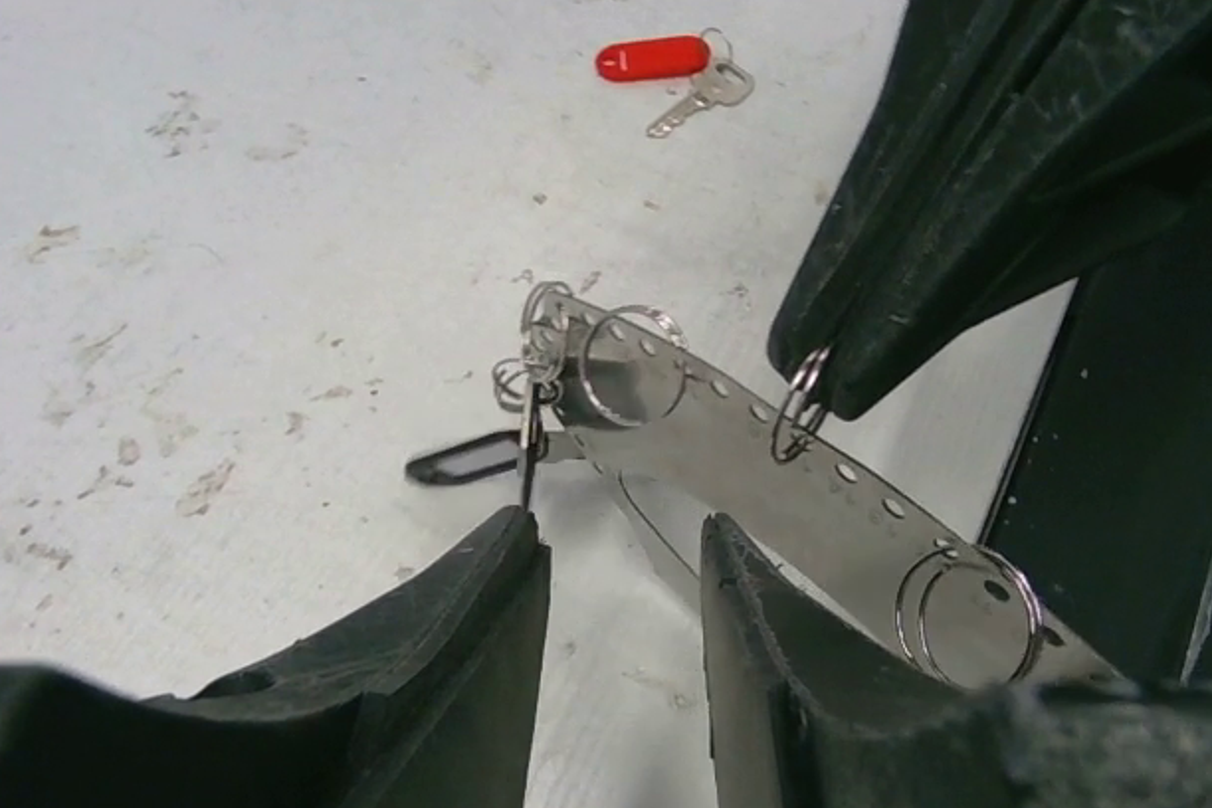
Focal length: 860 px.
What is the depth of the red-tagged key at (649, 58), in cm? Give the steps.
Physical span ≈ 4.8 cm
Opposite edges: (596, 64), (710, 53)
Span in pixels = √((710 - 596)² + (64 - 53)²) = 115 px
Depth = focal length · physical span / span in pixels = 860 · 4.8 / 115 = 35.9 cm
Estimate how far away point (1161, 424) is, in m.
0.284
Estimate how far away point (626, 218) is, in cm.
32.6
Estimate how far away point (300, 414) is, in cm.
29.0
